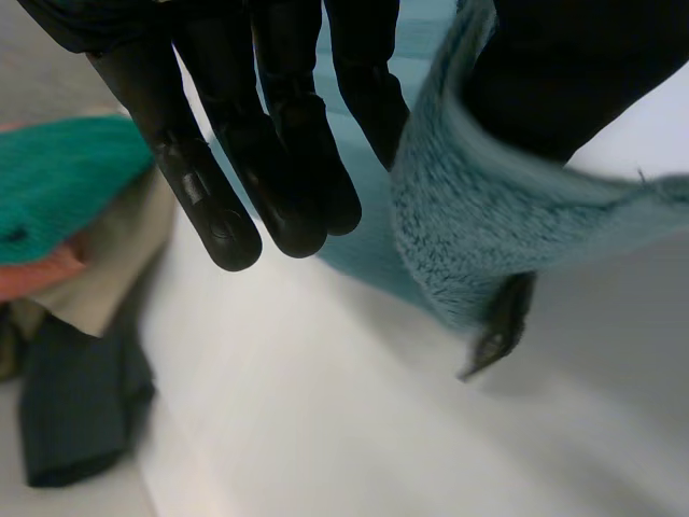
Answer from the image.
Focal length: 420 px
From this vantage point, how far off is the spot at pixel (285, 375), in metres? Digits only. 0.256
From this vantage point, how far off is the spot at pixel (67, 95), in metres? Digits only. 0.616
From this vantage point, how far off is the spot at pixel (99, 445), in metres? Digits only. 0.320
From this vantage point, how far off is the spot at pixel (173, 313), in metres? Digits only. 0.361
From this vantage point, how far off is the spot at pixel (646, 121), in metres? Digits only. 0.163
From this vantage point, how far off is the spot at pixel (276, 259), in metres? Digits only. 0.283
